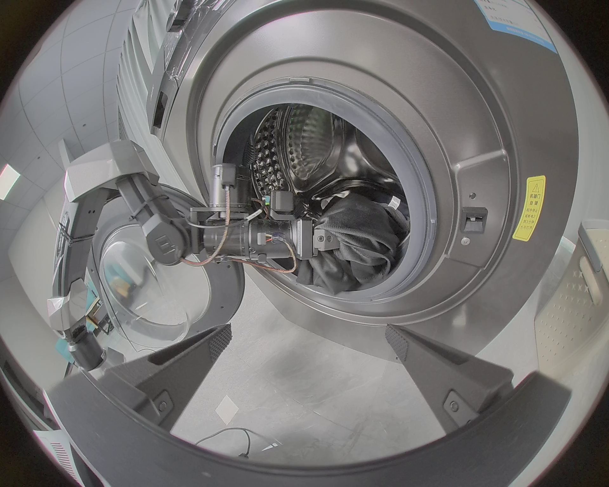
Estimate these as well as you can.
Query: Camera distance of the spot at pixel (333, 160) (mm)? Leave out the unit.
Result: 410
Query: Give me the depth of the spot at pixel (263, 99). I need it in mm. Leave out the unit.
Result: 123
Query: Please report the distance between the lens and the spot at pixel (290, 282). I need it in mm. Leave out the unit.
Result: 370
